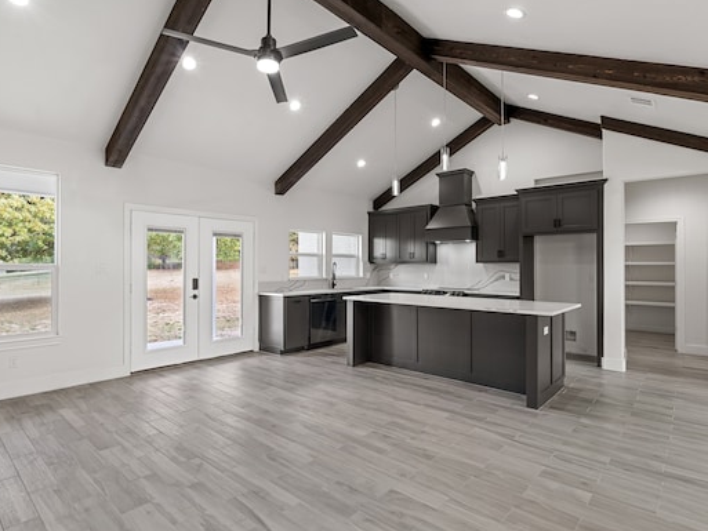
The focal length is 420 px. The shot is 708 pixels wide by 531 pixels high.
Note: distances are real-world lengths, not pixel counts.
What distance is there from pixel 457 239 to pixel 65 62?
579 cm

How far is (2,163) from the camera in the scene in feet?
13.5

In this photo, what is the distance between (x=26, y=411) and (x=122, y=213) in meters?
2.37

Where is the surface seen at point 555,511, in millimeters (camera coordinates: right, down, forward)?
(1117, 1370, 2437)

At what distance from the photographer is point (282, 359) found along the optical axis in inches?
236

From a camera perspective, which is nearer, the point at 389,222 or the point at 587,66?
the point at 587,66

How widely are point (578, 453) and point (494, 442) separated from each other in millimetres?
568

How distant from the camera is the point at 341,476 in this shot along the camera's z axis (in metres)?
2.75

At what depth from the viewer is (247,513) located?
92.2 inches

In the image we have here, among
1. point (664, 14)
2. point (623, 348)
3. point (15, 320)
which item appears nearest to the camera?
point (664, 14)

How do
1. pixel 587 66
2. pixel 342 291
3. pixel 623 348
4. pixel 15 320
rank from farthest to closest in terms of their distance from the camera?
pixel 342 291 → pixel 623 348 → pixel 15 320 → pixel 587 66

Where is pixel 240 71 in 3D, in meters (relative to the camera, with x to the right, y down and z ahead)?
(-1.26, -2.15, 4.50)

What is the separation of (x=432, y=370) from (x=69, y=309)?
426 centimetres

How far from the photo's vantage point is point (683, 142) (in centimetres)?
499

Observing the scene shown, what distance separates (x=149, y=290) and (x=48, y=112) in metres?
2.31

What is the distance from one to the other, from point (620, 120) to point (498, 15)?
303 centimetres

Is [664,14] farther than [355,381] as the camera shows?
No

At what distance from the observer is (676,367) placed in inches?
227

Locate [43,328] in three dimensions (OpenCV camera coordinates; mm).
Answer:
(-3446, 703, 4471)

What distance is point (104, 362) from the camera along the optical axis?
4887 mm

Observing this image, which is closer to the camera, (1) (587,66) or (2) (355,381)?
(1) (587,66)

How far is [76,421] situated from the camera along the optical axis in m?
3.57

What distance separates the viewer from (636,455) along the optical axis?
3136 mm
